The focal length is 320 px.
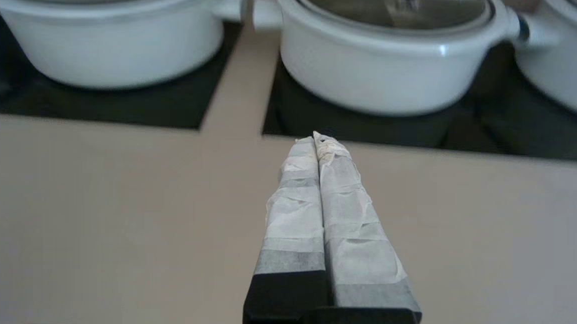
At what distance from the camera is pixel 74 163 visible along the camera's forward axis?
0.382 m

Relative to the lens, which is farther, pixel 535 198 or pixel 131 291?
pixel 535 198

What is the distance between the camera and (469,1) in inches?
19.37

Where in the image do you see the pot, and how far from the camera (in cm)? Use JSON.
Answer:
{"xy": [109, 41], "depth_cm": 41.4}

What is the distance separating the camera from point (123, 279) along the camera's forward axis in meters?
0.293

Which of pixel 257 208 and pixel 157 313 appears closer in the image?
pixel 157 313

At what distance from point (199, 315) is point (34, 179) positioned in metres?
0.254

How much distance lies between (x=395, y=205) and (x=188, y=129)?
0.904 ft

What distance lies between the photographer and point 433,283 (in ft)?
0.968

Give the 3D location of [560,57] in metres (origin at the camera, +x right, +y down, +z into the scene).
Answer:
(0.381, -0.147, 0.444)

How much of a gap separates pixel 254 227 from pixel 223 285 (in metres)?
0.065

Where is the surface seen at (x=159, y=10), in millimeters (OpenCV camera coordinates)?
(-167, -197, 415)

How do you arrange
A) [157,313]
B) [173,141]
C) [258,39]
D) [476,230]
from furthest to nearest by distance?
1. [258,39]
2. [173,141]
3. [476,230]
4. [157,313]

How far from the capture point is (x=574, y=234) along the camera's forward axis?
33.0cm

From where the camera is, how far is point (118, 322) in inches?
10.53

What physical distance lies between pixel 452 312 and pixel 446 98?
11.05 inches

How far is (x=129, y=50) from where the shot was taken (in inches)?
16.96

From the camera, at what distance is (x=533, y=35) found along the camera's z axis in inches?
17.54
